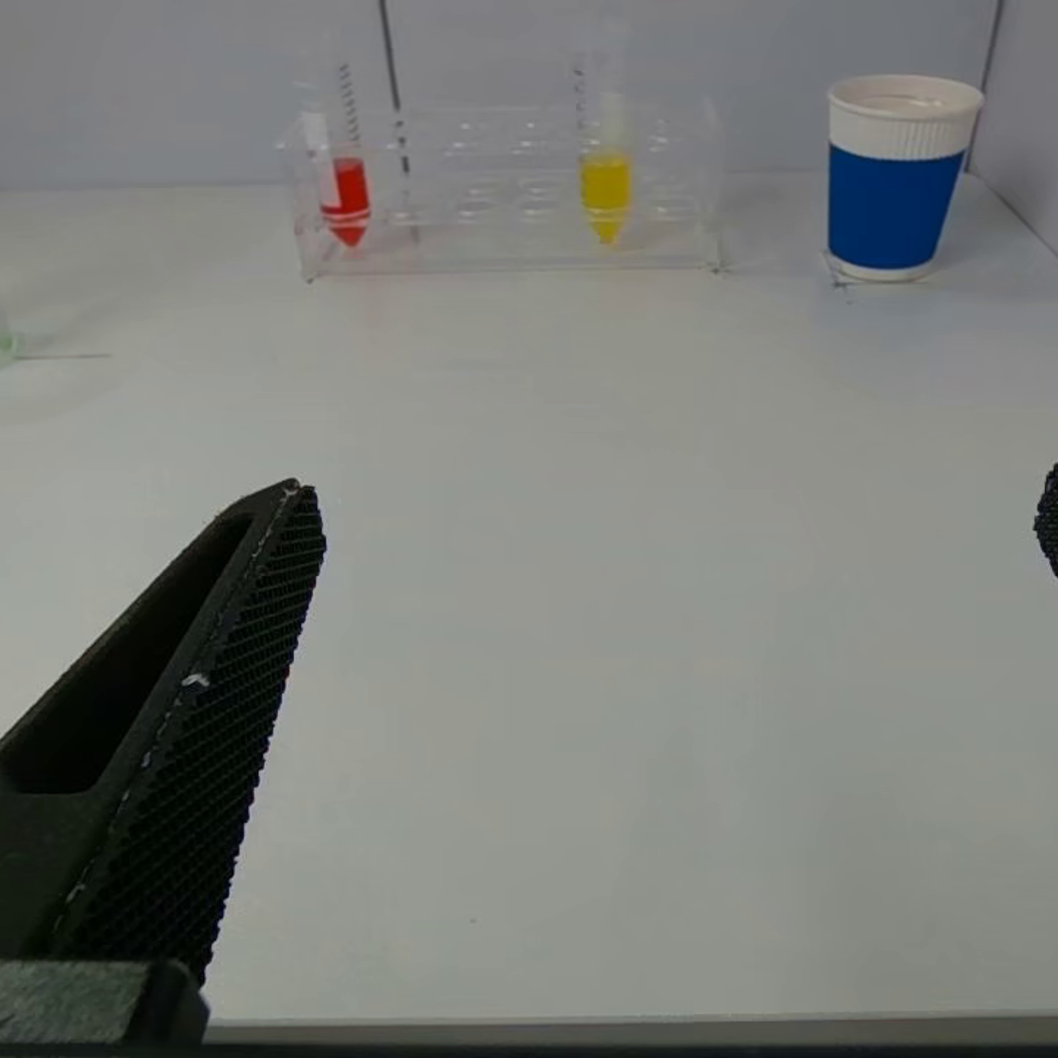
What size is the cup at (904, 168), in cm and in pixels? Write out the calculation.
Physical size ≈ 10.9 cm
Endpoints: (903, 280), (906, 76)
Size in the image = √((906 - 903)² + (280 - 76)²) = 204 px
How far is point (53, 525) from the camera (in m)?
0.365
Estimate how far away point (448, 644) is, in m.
0.310
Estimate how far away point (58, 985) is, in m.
0.061
